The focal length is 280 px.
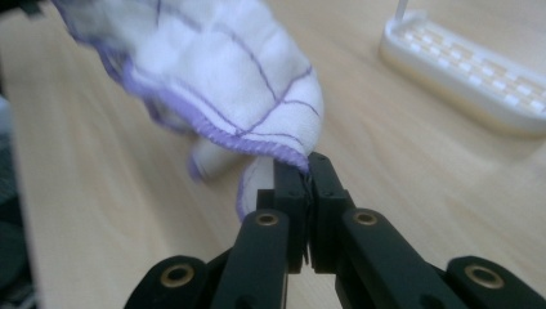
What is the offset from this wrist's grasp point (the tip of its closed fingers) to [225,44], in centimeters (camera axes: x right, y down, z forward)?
(-3.0, -5.8, 1.7)

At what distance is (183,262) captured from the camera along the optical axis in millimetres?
59

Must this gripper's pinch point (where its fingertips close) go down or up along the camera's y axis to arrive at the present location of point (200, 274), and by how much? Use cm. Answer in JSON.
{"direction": "down", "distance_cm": 1.8}

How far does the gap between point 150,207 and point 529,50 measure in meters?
0.383

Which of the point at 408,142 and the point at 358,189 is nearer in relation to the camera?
the point at 358,189

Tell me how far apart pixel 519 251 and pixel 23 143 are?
0.387m

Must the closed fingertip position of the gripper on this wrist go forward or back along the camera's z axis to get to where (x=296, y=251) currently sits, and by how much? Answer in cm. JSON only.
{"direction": "back", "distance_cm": 3.6}

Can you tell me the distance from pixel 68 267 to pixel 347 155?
21.0cm

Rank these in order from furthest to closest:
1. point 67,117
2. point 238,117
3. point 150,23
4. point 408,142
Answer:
1. point 67,117
2. point 408,142
3. point 150,23
4. point 238,117

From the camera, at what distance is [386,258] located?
0.185ft

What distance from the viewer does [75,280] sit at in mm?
178

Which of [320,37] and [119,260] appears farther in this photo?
[320,37]

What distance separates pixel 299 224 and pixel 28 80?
36.0cm

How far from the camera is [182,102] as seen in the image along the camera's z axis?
0.106 metres

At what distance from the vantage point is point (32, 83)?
11.56 inches

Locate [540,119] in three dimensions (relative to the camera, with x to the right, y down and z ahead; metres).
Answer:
(0.192, -0.025, 0.200)

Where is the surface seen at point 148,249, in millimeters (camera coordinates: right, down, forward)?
(-83, 64, 187)

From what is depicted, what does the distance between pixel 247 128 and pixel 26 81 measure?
32.4 centimetres

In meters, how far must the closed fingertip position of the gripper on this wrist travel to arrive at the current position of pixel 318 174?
0.024

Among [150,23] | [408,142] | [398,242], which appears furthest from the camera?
[408,142]

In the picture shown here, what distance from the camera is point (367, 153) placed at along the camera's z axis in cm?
22.0

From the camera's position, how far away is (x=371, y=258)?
5.7cm

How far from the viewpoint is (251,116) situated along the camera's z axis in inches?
4.23

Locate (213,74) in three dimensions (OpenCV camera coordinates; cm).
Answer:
(-2.4, -3.2, 11.2)

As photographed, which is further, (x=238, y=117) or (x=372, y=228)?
(x=238, y=117)

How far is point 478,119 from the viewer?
22.9 centimetres

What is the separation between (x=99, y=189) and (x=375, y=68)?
0.879 feet
